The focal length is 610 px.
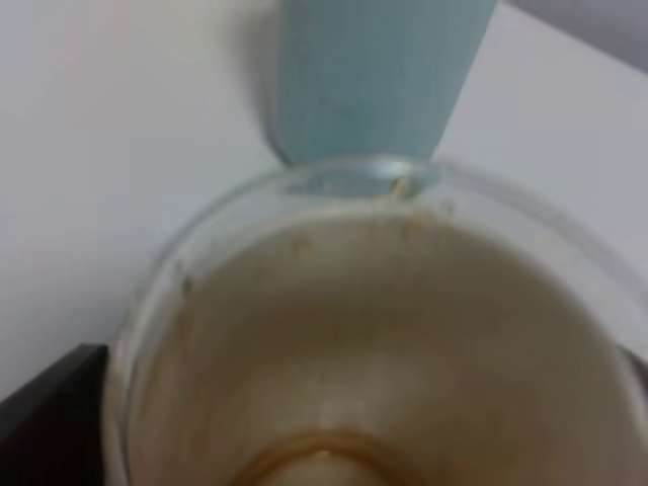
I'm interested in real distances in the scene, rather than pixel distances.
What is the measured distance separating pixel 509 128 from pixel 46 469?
0.893 ft

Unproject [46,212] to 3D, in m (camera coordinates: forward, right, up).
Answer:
(0.241, -0.108, 0.012)

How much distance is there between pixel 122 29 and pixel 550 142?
0.751 ft

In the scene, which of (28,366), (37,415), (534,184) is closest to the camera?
(37,415)

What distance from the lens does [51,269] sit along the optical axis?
0.733 feet

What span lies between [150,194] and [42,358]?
0.081m

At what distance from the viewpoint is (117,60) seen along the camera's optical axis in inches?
12.25

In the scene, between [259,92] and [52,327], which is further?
[259,92]

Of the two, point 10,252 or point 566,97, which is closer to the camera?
point 10,252

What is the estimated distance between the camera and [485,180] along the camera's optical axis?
283mm

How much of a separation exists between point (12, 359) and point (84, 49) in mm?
179

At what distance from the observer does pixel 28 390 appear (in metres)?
0.096

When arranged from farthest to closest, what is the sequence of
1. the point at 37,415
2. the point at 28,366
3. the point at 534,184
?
the point at 534,184
the point at 28,366
the point at 37,415

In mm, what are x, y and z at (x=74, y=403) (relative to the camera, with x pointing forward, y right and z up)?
(101, -41, -26)

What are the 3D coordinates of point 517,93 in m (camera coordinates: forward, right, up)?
(0.333, 0.103, 0.081)

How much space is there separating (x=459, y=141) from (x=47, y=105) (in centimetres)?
19.1

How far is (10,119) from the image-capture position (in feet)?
0.896

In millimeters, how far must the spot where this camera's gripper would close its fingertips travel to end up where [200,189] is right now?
161

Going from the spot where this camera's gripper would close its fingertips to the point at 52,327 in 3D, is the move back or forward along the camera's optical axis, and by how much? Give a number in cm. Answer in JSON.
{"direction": "forward", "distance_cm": 8.8}

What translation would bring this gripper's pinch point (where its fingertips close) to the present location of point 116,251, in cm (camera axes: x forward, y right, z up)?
(11.3, -8.1, 2.7)

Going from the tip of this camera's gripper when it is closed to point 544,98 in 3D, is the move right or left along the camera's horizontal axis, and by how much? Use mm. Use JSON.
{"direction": "right", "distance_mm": 115}

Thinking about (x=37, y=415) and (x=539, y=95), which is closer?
(x=37, y=415)

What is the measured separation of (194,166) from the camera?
10.64 inches

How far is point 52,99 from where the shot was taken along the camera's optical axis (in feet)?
0.936

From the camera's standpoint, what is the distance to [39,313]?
0.211 metres

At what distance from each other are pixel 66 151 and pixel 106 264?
0.066 meters

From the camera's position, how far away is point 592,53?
1.236 feet
